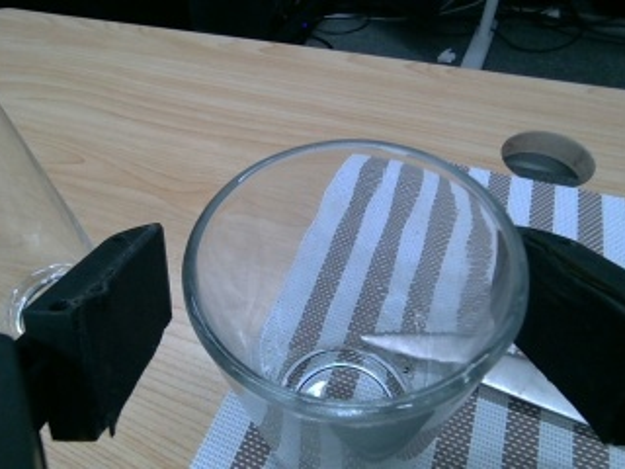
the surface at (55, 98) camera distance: 32.3 centimetres
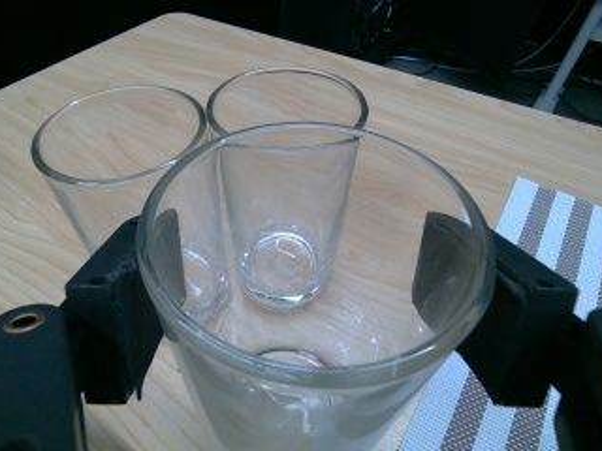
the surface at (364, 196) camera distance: 10.9 centimetres
